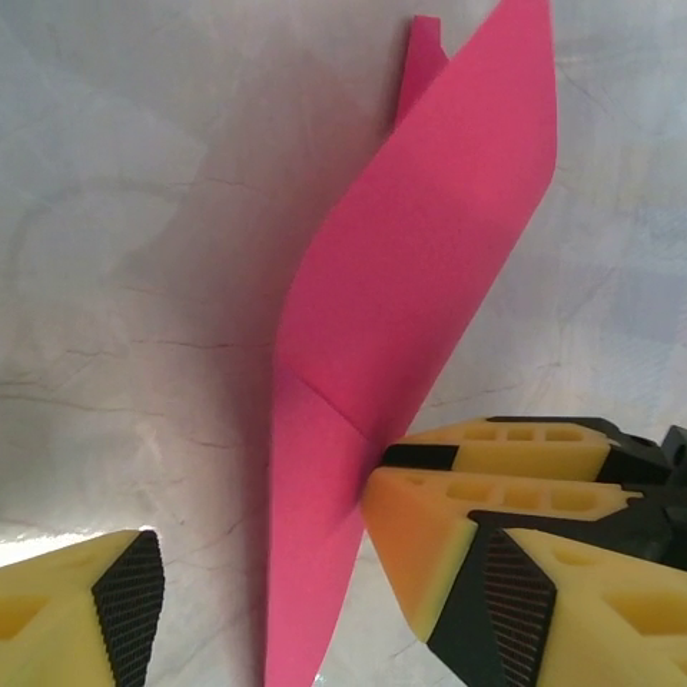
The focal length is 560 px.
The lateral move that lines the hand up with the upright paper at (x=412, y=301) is 1 inch right.
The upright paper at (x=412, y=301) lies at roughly 6 inches from the camera.
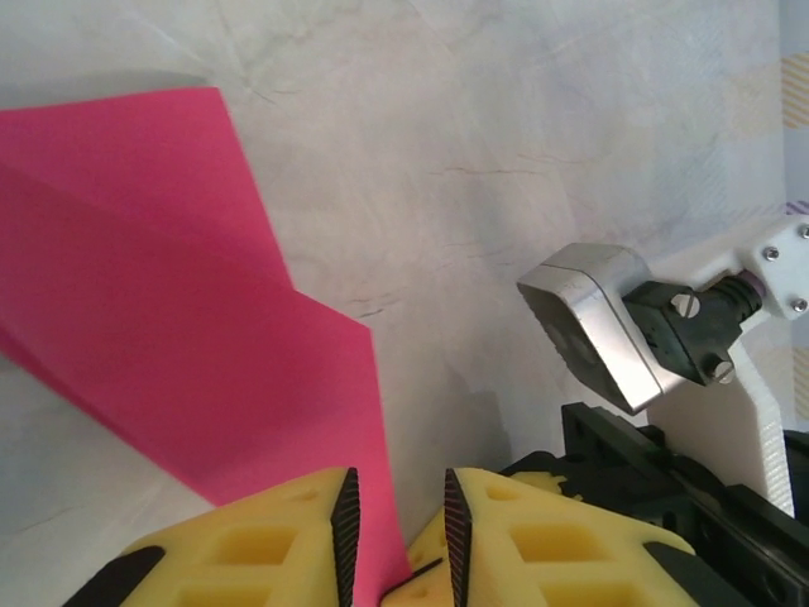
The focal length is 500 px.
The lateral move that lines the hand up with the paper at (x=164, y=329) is 2 inches left.
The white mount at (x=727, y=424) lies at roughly 5 inches from the camera.
